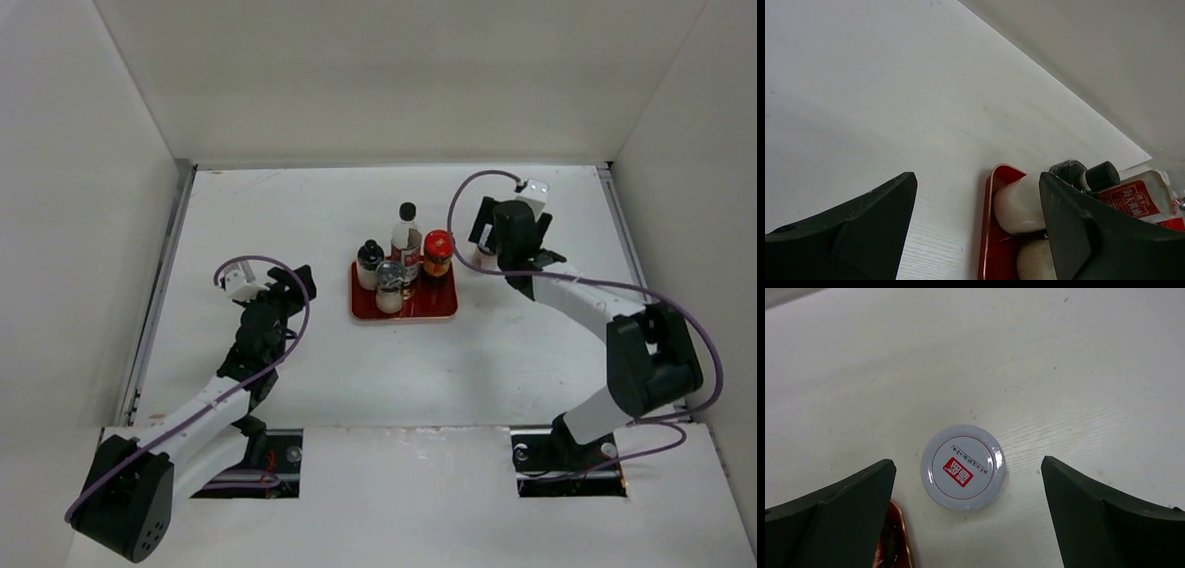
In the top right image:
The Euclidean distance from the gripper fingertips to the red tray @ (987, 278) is nineteen centimetres.
